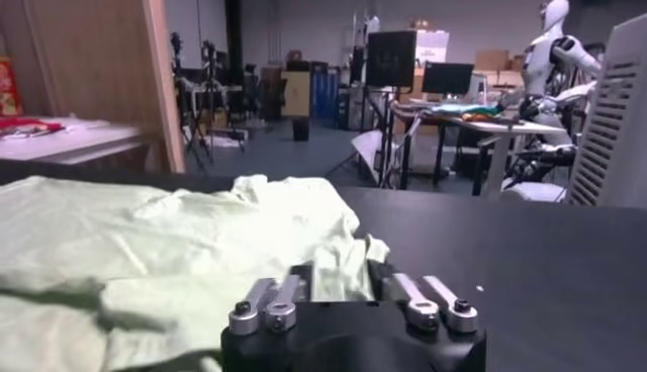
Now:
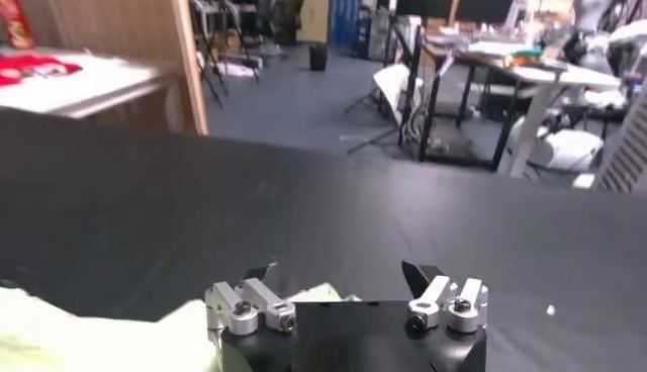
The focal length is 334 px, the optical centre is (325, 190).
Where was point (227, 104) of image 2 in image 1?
[213, 171]
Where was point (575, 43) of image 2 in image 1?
[528, 105]
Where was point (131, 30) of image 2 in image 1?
[118, 100]
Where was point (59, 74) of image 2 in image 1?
[41, 133]
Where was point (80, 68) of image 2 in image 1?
[62, 128]
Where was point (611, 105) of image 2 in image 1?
[560, 149]
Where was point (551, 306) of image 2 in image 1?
[481, 286]
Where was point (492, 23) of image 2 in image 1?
[457, 94]
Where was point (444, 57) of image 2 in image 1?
[412, 118]
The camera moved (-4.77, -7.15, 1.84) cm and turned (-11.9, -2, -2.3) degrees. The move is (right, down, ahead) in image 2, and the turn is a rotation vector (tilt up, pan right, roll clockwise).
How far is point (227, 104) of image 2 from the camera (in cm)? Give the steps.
In image 1: (213, 171)
Lens distortion: small
Without the rotation = (213, 171) rotated by (11.9, 2, 2.3) degrees = (224, 96)
Disparity in y = 96 - 104 = -8 px, too small to triangulate
Depth ~ 338.0 cm
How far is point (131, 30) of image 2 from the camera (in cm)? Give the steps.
In image 1: (118, 100)
Lens distortion: small
Without the rotation = (118, 100) rotated by (11.9, 2, 2.3) degrees = (123, 14)
Disparity in y = 14 - 30 = -16 px
Pixels from centre = 14 - 190 = -176 px
Depth = (focal length * move down - pixels from centre * move ahead) / disparity = (334 * (-7.15) - (-176) * 1.84) / (-16) = (-2388.1 - (-323.84)) / (-16) = -2064.26 / (-16) = 129.0 cm
